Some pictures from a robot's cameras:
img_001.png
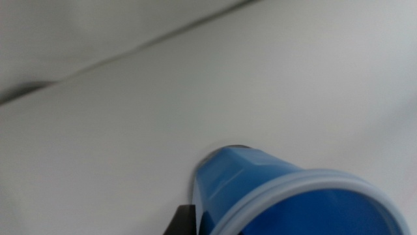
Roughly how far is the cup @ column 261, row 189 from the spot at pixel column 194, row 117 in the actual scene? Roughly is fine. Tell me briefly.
The distance is about 0.11 metres.
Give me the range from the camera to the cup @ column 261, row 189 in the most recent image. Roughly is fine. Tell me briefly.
Roughly 0.18 metres.
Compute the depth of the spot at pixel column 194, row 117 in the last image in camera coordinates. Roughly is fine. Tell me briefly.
Maybe 0.27 metres.
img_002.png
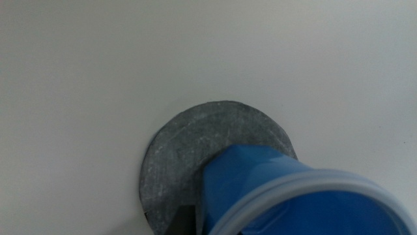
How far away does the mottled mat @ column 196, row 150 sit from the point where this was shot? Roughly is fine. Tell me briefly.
I'd estimate 0.15 metres.
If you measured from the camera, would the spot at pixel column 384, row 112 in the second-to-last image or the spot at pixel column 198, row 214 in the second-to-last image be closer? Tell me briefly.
the spot at pixel column 198, row 214 in the second-to-last image
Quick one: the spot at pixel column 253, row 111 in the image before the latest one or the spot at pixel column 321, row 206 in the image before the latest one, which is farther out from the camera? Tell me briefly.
Farther: the spot at pixel column 253, row 111 in the image before the latest one
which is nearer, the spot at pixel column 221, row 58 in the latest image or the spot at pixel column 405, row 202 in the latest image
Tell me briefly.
the spot at pixel column 221, row 58 in the latest image
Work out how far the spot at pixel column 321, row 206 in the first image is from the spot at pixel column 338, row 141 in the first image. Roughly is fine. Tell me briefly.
Roughly 0.11 metres in a straight line.
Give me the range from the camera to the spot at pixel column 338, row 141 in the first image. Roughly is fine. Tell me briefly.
About 0.28 metres.
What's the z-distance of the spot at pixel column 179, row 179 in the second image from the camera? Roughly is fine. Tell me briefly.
I'd estimate 0.15 metres.
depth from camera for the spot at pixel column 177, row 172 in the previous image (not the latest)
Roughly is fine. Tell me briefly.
Maybe 0.26 metres.
